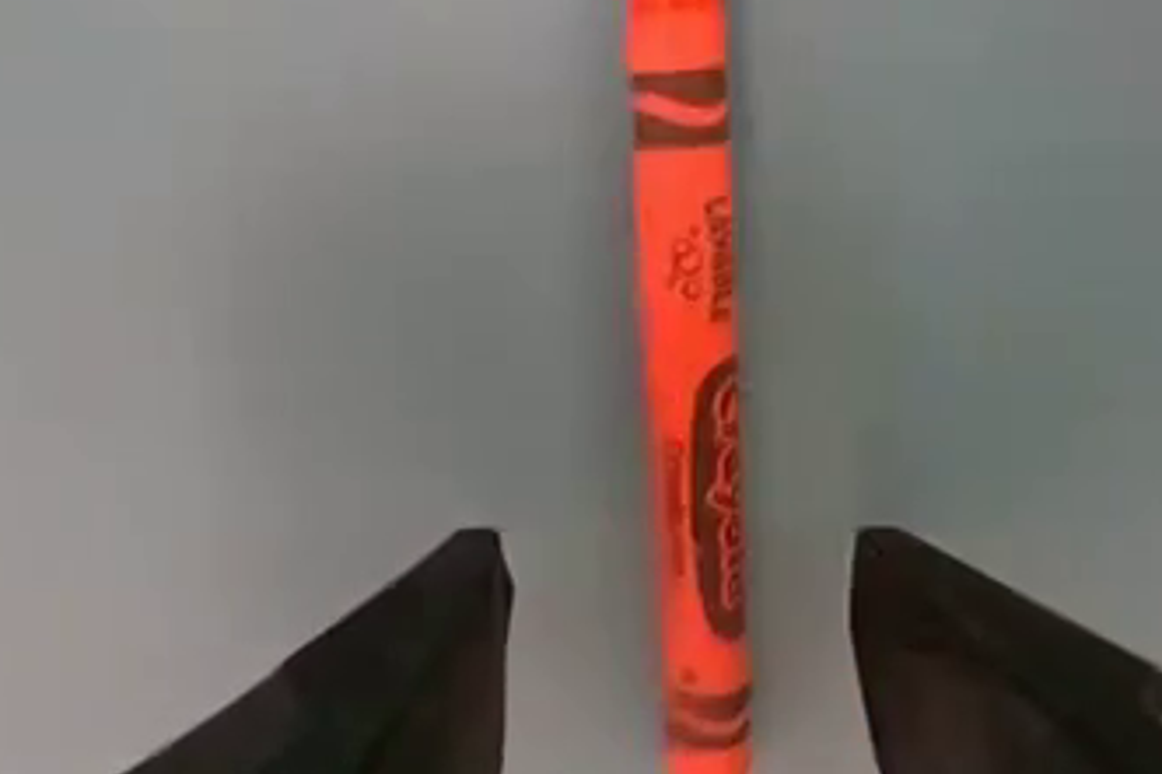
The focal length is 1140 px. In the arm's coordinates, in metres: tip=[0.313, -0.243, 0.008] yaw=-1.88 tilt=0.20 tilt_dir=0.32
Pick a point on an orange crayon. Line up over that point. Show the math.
Orange crayon: at (687, 344)
Spot straight below the gripper: (678, 585)
Offset right in the picture: about 0.000 m
Offset up in the picture: about 0.024 m
Picture right, in the arm's axes = (cos(yaw), sin(yaw)) = (cos(-1.88), sin(-1.88)) = (-0.304, -0.953)
Picture up, in the arm's axes = (-sin(yaw), cos(yaw)) = (0.953, -0.304)
Move = offset right * picture right + offset up * picture up = 0.000 * (-0.304, -0.953) + 0.024 * (0.953, -0.304) = (0.023, -0.007) m
Goal = tip + move = (0.313, -0.243) + (0.023, -0.007) = (0.336, -0.250) m
Distance to move = sqrt(0.023^2 + (-0.007)^2) = 0.024 m
Lined up already (within 0.02 m)? 0.024 >= 0.02, so no
